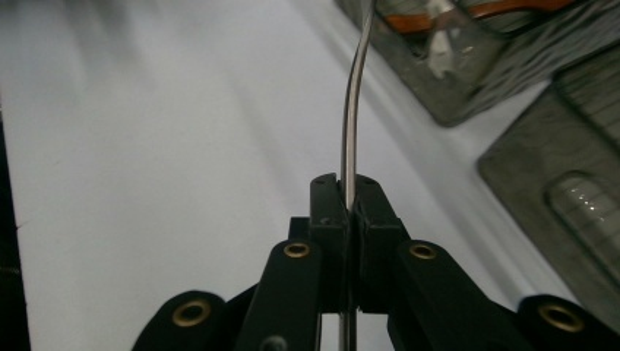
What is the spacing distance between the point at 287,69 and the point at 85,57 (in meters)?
0.17

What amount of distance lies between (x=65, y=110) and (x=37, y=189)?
0.06 meters

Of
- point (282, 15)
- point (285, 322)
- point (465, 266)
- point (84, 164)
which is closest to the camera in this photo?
point (285, 322)

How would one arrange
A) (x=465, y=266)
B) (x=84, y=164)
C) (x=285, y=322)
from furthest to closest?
(x=84, y=164) → (x=465, y=266) → (x=285, y=322)

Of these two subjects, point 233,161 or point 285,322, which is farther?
point 233,161

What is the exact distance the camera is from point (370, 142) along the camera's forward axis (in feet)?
0.67

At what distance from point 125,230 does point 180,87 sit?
4.30 inches

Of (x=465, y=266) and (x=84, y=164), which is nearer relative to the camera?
(x=465, y=266)

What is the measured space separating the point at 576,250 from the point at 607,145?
0.191 ft

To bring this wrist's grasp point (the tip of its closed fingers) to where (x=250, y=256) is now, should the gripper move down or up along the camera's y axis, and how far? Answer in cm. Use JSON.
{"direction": "down", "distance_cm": 3.8}

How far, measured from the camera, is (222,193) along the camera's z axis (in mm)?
199

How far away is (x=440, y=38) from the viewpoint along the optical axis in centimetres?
16.2

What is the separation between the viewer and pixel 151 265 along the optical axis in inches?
7.30

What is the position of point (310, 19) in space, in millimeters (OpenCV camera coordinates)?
(1, -124, 251)

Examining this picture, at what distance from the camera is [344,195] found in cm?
9.4

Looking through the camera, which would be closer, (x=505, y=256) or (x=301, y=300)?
(x=301, y=300)

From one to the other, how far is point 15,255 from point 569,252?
0.31 metres

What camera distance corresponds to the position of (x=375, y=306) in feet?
0.26

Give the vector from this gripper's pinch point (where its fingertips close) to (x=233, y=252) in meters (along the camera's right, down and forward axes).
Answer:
(-0.053, 0.036, 0.072)

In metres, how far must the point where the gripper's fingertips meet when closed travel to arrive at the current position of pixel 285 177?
0.09

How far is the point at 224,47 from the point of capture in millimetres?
247

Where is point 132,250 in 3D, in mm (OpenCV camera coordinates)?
(-106, 45, 190)

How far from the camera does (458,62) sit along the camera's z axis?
0.523ft

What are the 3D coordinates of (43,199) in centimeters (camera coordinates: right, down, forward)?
(-17.6, 1.5, 20.9)

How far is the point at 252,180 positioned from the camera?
0.20 m

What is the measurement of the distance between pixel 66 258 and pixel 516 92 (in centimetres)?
30.2

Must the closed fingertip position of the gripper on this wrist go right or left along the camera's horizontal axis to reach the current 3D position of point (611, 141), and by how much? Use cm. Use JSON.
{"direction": "right", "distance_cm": 9.7}
